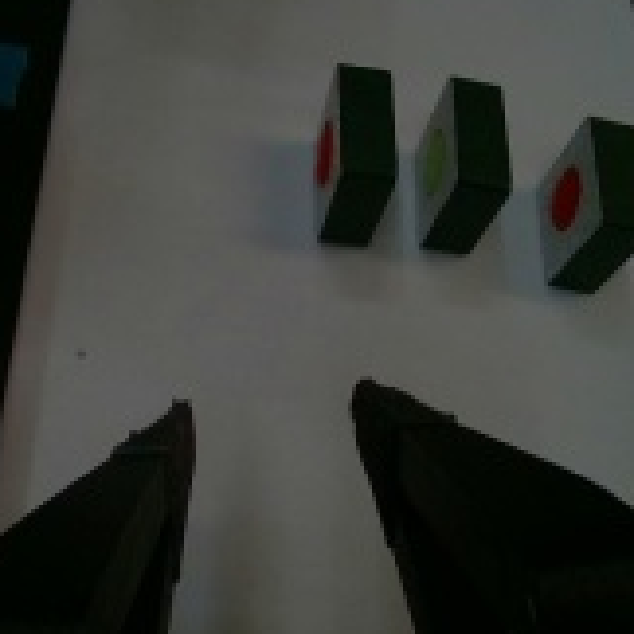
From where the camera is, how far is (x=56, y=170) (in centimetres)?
19.3

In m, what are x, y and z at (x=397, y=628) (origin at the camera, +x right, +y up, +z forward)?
(0.022, -0.064, 0.168)

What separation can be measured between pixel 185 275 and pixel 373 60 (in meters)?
0.101

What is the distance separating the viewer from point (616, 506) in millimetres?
85

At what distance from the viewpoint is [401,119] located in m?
0.228

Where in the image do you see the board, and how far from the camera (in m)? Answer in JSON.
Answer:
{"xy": [193, 248], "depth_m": 0.194}

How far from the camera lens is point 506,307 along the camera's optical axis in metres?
0.210

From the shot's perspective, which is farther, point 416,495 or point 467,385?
point 467,385

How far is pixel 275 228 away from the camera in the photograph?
7.96 inches

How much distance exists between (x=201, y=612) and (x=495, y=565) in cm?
9.9

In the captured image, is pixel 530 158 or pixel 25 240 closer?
pixel 25 240

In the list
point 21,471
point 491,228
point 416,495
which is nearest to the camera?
point 416,495

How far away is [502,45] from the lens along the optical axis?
0.251m

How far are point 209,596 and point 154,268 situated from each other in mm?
77

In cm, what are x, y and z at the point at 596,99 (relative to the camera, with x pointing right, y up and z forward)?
(11.2, 6.5, 25.1)

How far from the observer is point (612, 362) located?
21.1 centimetres

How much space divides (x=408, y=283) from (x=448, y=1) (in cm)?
10.3

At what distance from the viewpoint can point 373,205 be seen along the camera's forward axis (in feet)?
0.615
